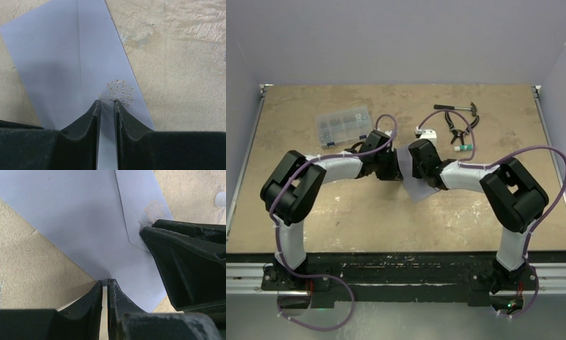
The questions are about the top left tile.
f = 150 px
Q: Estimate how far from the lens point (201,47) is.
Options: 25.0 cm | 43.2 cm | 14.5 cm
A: 14.5 cm
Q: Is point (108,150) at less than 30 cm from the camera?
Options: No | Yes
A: Yes
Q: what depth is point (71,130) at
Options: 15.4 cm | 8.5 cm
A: 8.5 cm
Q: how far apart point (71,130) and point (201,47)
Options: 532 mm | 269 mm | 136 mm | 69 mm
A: 136 mm
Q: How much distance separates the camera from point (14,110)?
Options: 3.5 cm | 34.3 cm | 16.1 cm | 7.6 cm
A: 16.1 cm
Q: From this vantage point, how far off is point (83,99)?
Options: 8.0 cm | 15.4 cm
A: 15.4 cm
